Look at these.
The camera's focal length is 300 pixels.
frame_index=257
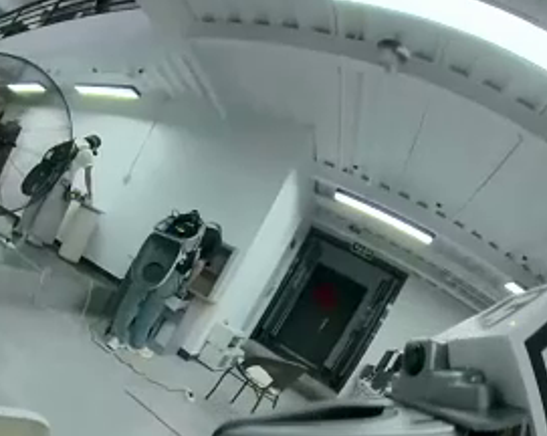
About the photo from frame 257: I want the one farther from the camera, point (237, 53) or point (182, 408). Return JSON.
{"result": "point (237, 53)"}
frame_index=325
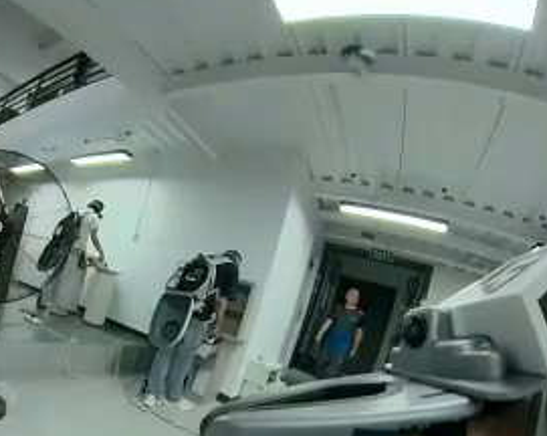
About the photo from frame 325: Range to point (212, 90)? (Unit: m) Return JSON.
{"result_m": 2.61}
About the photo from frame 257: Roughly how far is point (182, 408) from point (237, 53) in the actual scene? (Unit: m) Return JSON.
{"result_m": 3.06}
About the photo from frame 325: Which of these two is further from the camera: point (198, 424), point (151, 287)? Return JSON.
{"result": "point (151, 287)"}
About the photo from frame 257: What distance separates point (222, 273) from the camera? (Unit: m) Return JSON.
{"result_m": 3.09}
